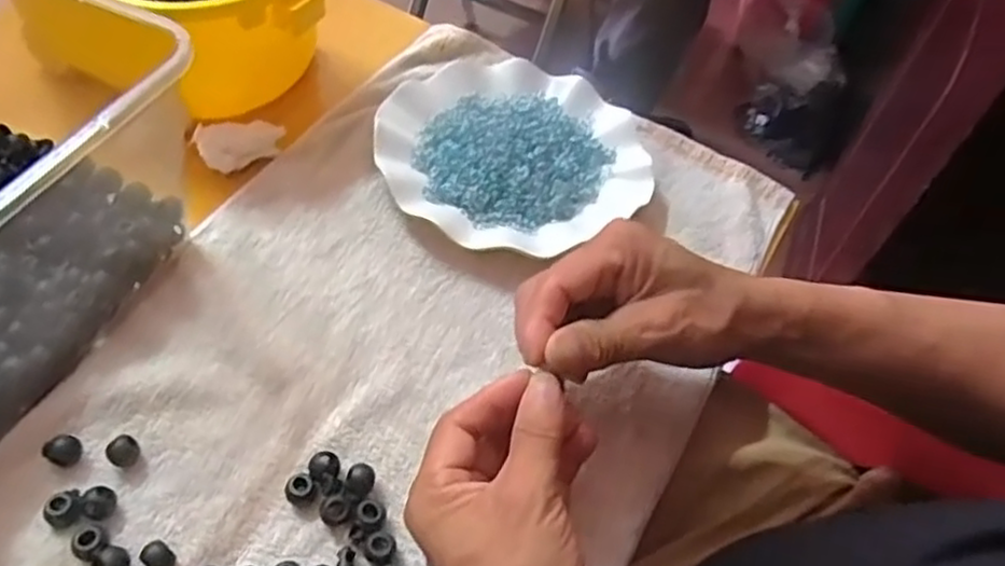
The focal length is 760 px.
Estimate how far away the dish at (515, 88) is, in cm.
52.5
